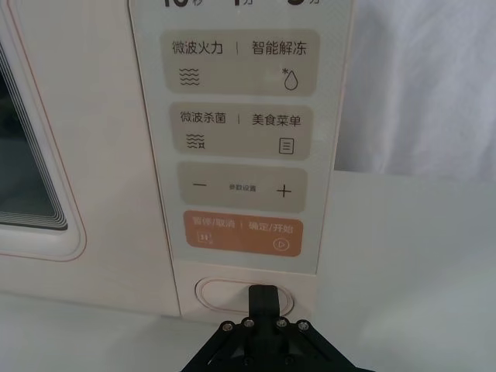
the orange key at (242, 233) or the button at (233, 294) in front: the orange key
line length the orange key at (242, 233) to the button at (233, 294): 46 millimetres
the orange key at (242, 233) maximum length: 59 millimetres
